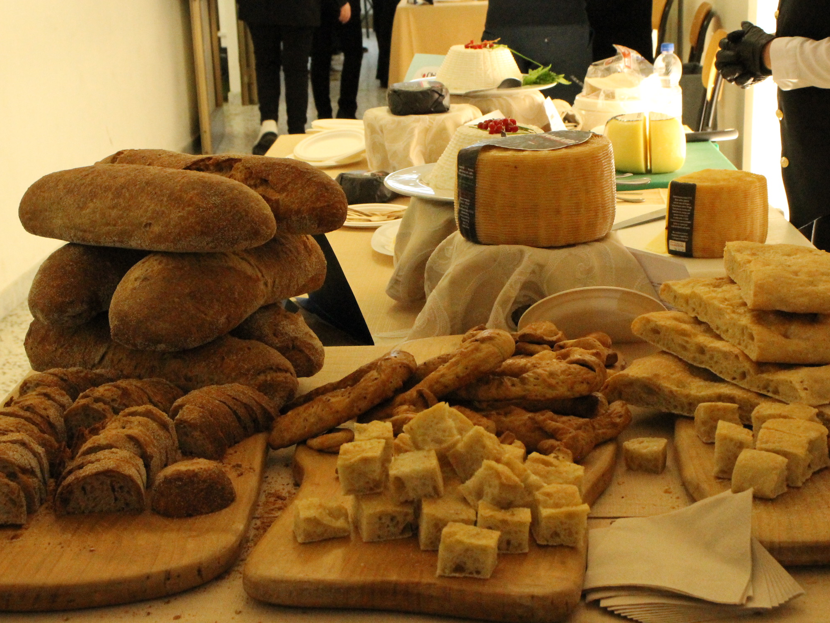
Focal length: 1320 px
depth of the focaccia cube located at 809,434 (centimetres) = 149.3
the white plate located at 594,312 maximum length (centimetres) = 20.4
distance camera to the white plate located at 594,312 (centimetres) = 192.7
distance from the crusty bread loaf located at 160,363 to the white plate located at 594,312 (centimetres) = 62.6
